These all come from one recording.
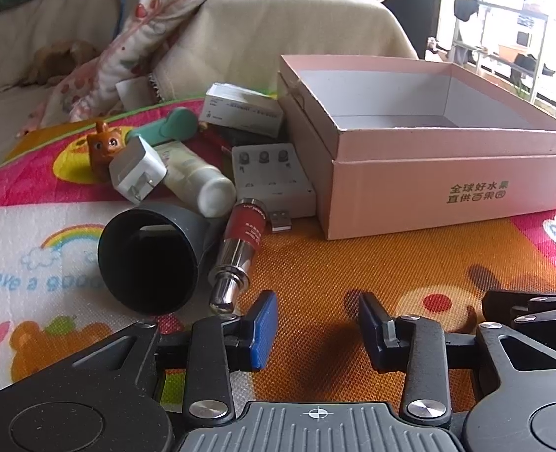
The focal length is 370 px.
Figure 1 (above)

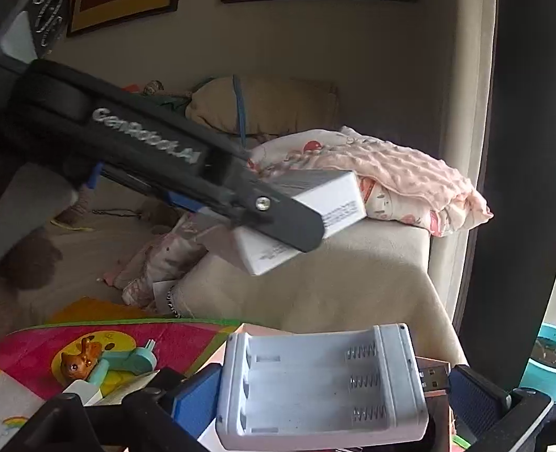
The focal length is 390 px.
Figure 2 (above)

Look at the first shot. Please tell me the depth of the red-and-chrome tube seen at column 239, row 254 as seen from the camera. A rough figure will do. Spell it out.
one hundred seventy-eight millimetres
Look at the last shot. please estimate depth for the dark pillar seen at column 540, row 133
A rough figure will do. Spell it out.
seven hundred forty-eight millimetres
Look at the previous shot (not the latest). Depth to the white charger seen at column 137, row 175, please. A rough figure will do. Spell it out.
two hundred thirty-three millimetres
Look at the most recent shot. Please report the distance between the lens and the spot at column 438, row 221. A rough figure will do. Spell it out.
five hundred twenty-one millimetres
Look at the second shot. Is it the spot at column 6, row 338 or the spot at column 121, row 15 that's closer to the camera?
the spot at column 6, row 338
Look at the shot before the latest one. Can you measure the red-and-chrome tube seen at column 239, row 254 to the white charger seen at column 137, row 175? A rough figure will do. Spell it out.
one hundred four millimetres
